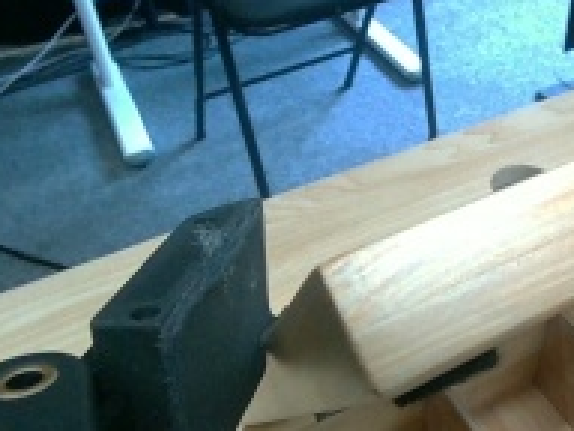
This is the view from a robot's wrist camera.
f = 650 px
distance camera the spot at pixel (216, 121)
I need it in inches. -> 65.6 inches
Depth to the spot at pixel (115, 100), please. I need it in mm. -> 1702 millimeters
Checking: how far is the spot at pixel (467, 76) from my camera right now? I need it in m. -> 1.718 meters
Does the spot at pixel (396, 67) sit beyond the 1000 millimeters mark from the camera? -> Yes
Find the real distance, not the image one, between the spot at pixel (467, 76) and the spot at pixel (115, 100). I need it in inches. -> 35.7 inches
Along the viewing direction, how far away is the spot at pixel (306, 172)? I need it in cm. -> 147.1 centimeters
